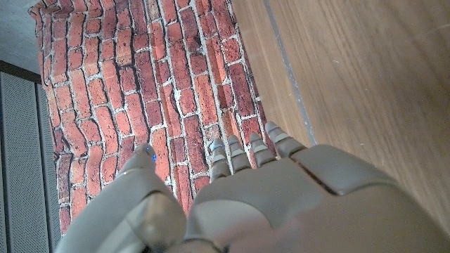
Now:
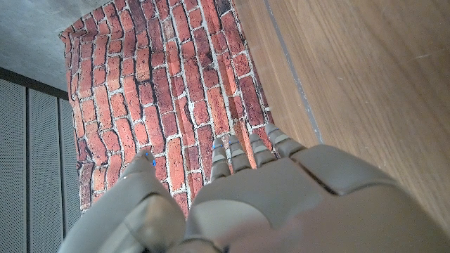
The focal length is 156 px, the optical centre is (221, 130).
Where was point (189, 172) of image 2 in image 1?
[175, 165]
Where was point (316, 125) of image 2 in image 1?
[306, 117]
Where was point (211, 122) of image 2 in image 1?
[198, 112]
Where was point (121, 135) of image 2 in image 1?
[102, 124]
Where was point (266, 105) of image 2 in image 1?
[256, 94]
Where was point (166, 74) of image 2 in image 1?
[150, 59]
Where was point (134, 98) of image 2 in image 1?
[115, 84]
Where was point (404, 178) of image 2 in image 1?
[405, 182]
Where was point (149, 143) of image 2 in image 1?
[132, 133]
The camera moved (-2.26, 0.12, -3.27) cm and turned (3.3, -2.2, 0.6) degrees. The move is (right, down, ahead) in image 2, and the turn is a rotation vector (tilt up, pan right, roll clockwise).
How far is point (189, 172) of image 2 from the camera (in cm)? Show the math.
In image 1: (175, 165)
Lens distortion: small
Corrected for the turn = (175, 165) rotated by (-3.3, 2.2, -0.6) degrees = (181, 175)
Disparity in x = 181 - 189 = -8 px, too small to triangulate
Depth: about 59.4 cm
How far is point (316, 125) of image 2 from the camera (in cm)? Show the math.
In image 1: (306, 117)
Lens distortion: small
Corrected for the turn = (306, 117) rotated by (-3.3, 2.2, -0.6) degrees = (314, 125)
Disparity in x = 314 - 316 = -2 px, too small to triangulate
Depth: about 29.1 cm
